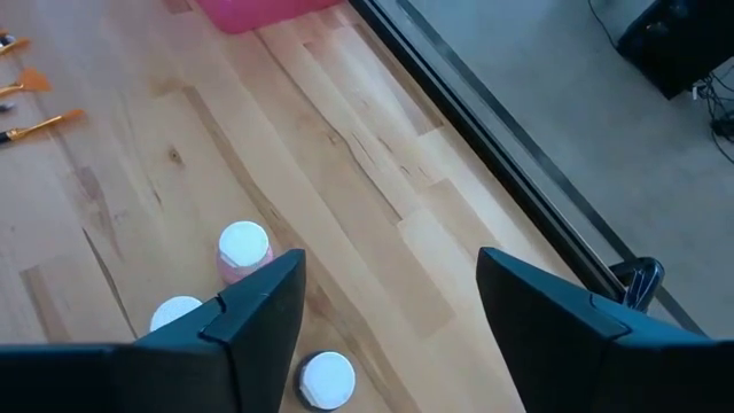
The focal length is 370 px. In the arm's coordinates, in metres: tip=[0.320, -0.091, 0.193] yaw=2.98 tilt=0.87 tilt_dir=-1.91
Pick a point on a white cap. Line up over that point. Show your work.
White cap: pixel (327, 374)
Going straight down, the gripper lands at: (324, 350)
Error right in the picture ≈ -0.008 m
Error up in the picture ≈ -0.023 m
Picture right, in the arm's axes = (cos(yaw), sin(yaw)) = (cos(2.98), sin(2.98)) = (-0.987, 0.161)
Picture up, in the arm's axes = (-sin(yaw), cos(yaw)) = (-0.161, -0.987)
Move = error right × picture right + error up × picture up = -0.008 × (-0.987, 0.161) + (-0.023) × (-0.161, -0.987) = (0.012, 0.021) m
New position = tip + move = (0.320, -0.091) + (0.012, 0.021) = (0.332, -0.070) m
Length of the move = √(0.012² + 0.021²) = 0.024 m
Lined up to begin with (within 0.02 m)? 0.024 ≥ 0.02, so no
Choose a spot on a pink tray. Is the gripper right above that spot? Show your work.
Pink tray: pixel (237, 16)
Going straight down, the gripper lands at: (324, 350)
Error right in the picture ≈ -0.115 m
Error up in the picture ≈ 0.332 m
Picture right, in the arm's axes = (cos(yaw), sin(yaw)) = (cos(2.98), sin(2.98)) = (-0.987, 0.161)
Picture up, in the arm's axes = (-sin(yaw), cos(yaw)) = (-0.161, -0.987)
Move = error right × picture right + error up × picture up = -0.115 × (-0.987, 0.161) + 0.332 × (-0.161, -0.987) = (0.060, -0.346) m
New position = tip + move = (0.320, -0.091) + (0.060, -0.346) = (0.380, -0.437) m
Length of the move = √(0.060² + (-0.346)²) = 0.351 m
Lined up (within 0.02 m)? 0.351 ≥ 0.02, so no
